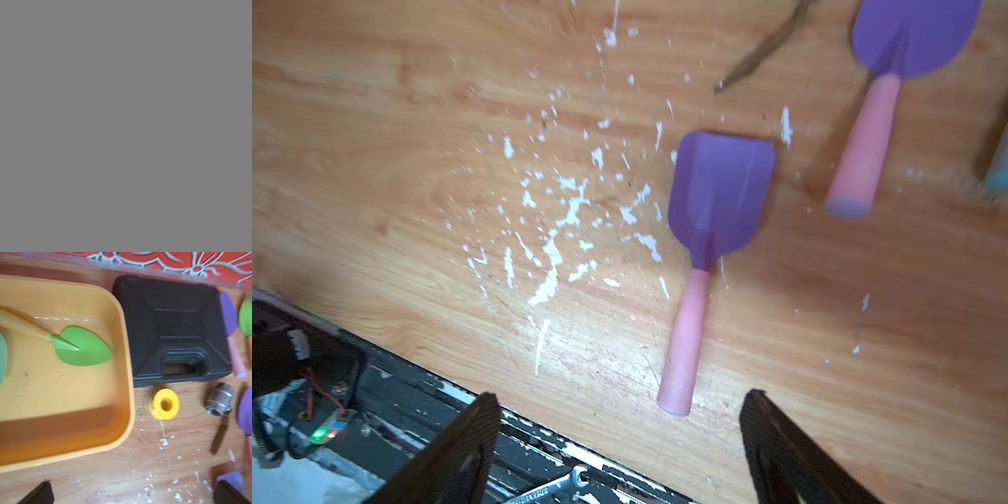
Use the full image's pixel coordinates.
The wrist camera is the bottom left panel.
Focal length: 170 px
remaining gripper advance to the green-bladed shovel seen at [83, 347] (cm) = 25.5
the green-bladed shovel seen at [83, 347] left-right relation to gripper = left
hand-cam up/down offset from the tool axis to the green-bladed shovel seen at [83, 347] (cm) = up: 2.3
